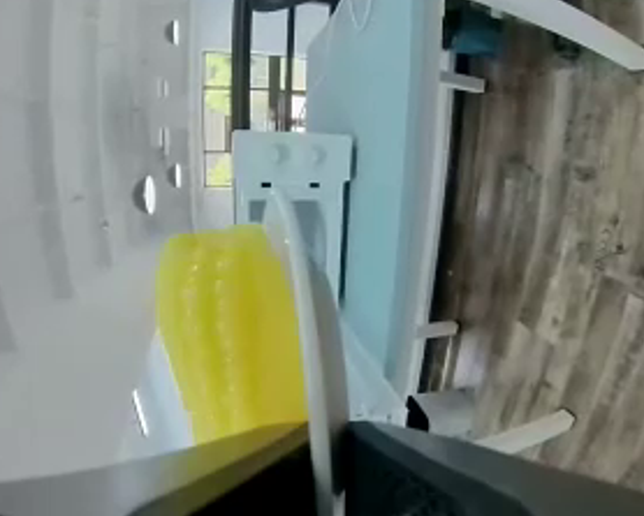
1. Check if the spot at pixel (369,325) is closer to camera than the corn at (228,332).
no
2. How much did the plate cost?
Can't tell from the photo
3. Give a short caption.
Gripper holding a plate beside yellow corn
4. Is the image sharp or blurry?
Somewhat blurry
5. How big is the depth gap between the spot at pixel (425,322) and the spot at pixel (341,174), in meters?
Looks like 1.073 metres.
6. Can you tell how far the spot at pixel (346,33) is from the camera, in meters?
I'd estimate 0.747 metres.
